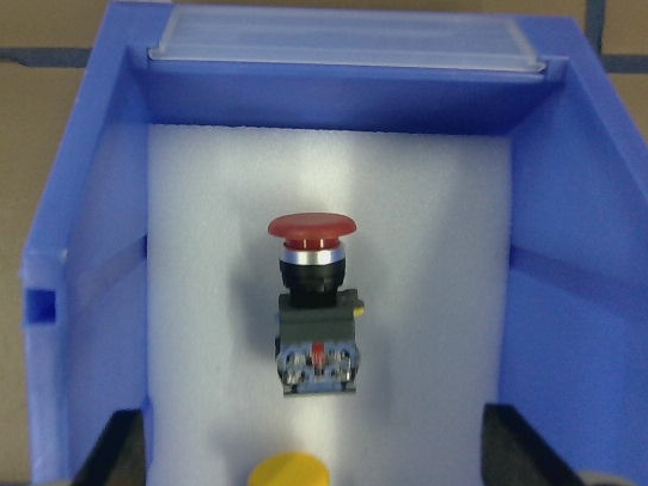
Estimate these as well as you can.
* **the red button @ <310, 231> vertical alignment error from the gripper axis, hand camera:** Up: 1.7 inches.
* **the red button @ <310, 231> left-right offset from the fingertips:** Right: 0.2 inches.
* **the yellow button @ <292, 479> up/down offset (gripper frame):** Down: 2.9 inches.
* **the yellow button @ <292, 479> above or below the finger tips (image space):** Below.
